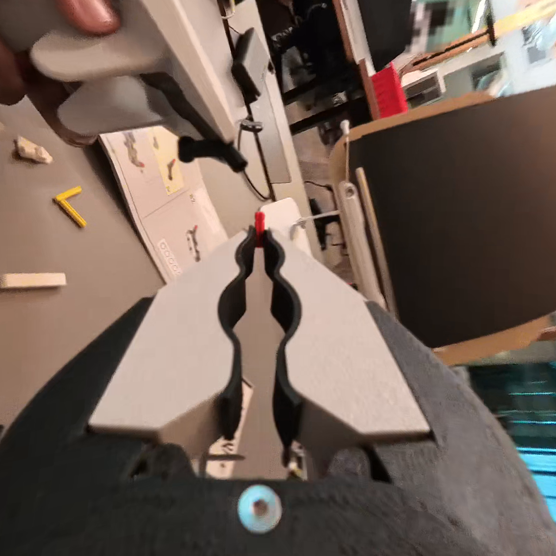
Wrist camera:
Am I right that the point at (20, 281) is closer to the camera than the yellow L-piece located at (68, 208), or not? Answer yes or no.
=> Yes.
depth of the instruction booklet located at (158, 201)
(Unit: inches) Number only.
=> 13.0
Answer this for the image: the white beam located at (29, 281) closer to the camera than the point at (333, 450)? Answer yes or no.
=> No.
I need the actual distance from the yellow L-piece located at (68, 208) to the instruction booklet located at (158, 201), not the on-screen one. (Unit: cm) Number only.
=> 9.4
